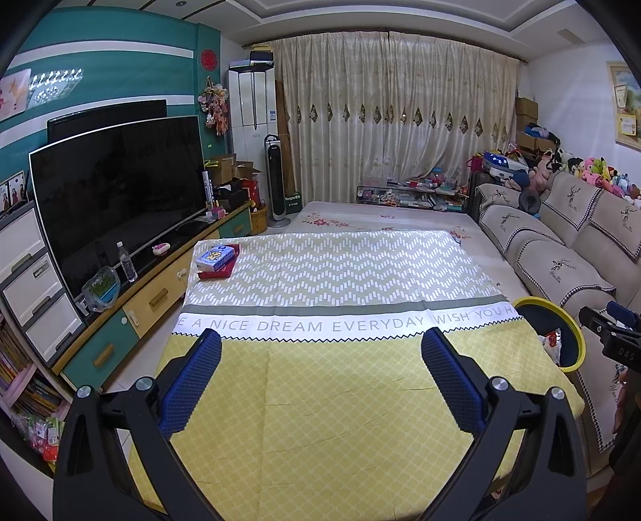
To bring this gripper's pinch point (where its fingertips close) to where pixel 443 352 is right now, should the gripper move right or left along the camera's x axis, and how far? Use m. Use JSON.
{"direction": "right", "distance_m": 0.051}

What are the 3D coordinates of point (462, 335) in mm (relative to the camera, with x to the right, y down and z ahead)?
(217, 107, 315)

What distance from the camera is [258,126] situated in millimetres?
2265

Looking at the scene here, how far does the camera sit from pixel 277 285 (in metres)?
0.443

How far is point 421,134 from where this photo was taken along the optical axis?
240.5 cm

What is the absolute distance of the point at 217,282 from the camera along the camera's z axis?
45.5 cm

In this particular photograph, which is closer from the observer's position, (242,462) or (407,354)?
(242,462)

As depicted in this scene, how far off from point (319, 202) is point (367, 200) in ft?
1.759

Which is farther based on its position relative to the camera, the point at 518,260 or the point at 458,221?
the point at 458,221

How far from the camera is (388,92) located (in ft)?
7.333

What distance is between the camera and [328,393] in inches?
10.12

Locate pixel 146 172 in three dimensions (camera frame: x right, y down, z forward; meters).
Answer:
(-1.173, -0.629, 1.299)

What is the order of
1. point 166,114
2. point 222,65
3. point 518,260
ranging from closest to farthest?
point 518,260, point 166,114, point 222,65

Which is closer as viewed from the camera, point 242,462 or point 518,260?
point 242,462

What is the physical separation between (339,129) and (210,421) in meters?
2.961

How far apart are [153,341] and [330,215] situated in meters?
1.836

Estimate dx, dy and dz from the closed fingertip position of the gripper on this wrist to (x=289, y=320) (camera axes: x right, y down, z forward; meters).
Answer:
(-0.043, 0.050, 0.235)

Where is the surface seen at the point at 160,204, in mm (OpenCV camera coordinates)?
(-1138, -434, 1482)

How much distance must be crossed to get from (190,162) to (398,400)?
2077 mm

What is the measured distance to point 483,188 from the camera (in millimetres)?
1886

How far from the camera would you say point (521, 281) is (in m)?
1.224

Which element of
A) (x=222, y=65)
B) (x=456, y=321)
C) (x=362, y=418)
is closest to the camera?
(x=362, y=418)

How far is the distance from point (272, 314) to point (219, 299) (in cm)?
11.0

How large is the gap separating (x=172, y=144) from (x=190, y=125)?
0.821 ft

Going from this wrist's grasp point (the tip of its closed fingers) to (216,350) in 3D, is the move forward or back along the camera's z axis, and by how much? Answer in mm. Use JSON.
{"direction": "back", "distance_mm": 29}

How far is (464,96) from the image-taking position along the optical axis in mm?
1972

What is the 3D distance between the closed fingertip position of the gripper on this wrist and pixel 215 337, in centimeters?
5.5
